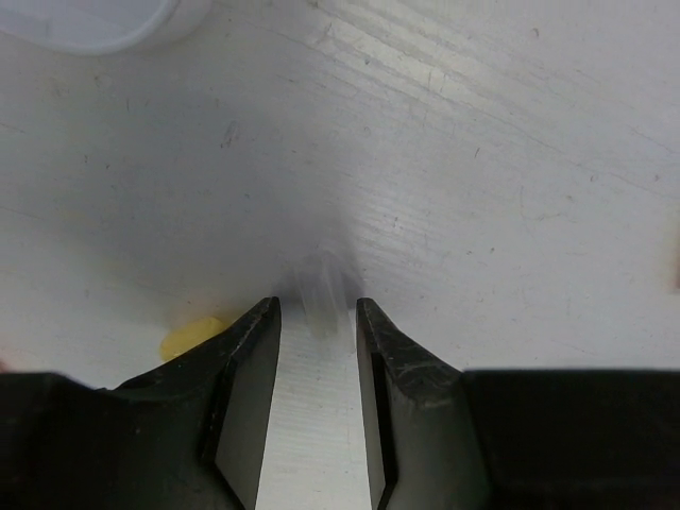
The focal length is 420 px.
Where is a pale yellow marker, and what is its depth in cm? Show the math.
Location: (183, 339)
Edge pixels: (159, 352), (219, 319)
Span in the image = √((219 - 159)² + (352 - 319)²) = 68 px
Actual span ≈ 2.6 cm
Depth = focal length × actual span / span in the image = 420 × 2.6 / 68 = 16.1 cm
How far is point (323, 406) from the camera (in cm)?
17.8
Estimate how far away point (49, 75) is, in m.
0.107
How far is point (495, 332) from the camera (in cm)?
17.0
